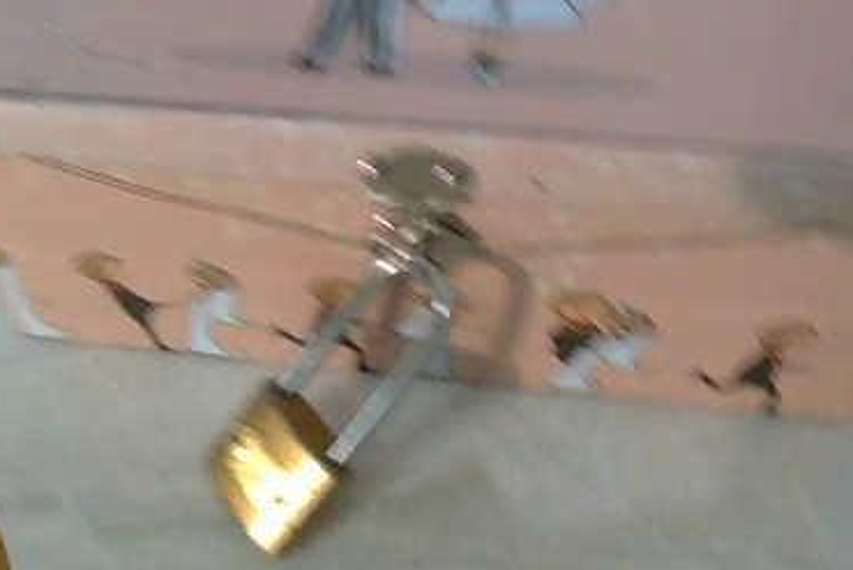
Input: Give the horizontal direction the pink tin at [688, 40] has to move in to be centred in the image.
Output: left
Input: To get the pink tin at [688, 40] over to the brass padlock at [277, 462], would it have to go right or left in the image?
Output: left
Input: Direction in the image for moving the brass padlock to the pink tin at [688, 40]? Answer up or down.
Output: up
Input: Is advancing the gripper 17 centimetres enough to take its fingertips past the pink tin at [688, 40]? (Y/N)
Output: Y
